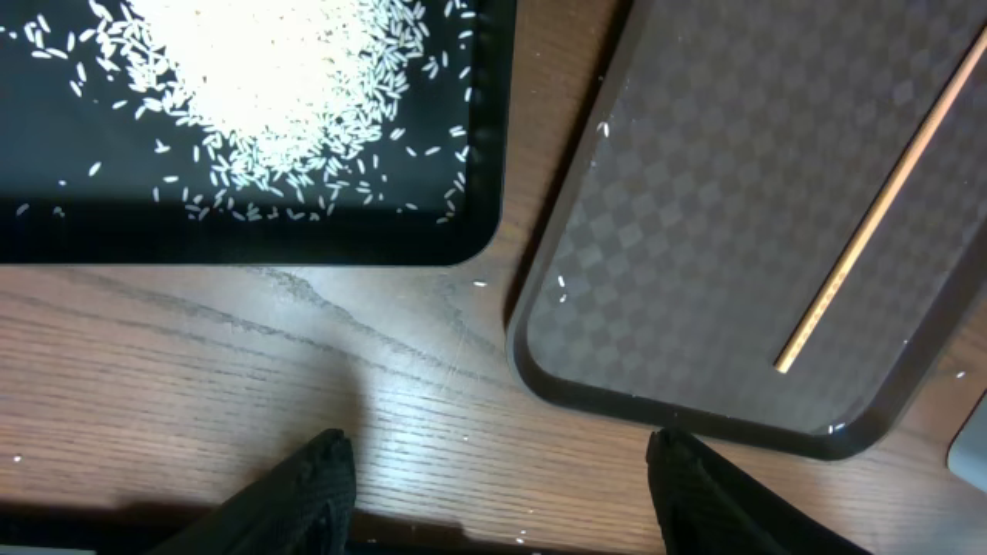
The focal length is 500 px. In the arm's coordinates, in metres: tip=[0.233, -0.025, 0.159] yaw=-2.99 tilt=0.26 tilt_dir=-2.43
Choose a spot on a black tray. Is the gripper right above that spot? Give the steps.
Black tray: pixel (64, 131)
Where the gripper would land: (427, 256)
Offset right in the image ≈ -0.145 m
Offset up in the image ≈ 0.055 m
Image right, in the arm's axes = (cos(yaw), sin(yaw)) = (cos(-2.99), sin(-2.99)) = (-0.989, -0.151)
Image up, in the arm's axes = (-sin(yaw), cos(yaw)) = (0.151, -0.989)
Move = offset right × image right + offset up × image up = -0.145 × (-0.989, -0.151) + 0.055 × (0.151, -0.989) = (0.152, -0.033) m
Target = tip + move = (0.233, -0.025) + (0.152, -0.033) = (0.385, -0.058) m
Distance to move = √(0.152² + (-0.033)²) = 0.156 m
Lined up (within 0.02 m)? 0.156 ≥ 0.02, so no
